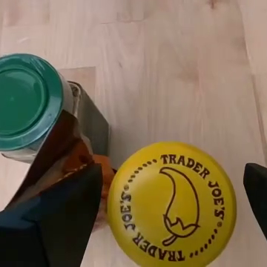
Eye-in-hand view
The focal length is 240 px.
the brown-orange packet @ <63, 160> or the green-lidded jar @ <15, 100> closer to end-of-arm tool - the brown-orange packet
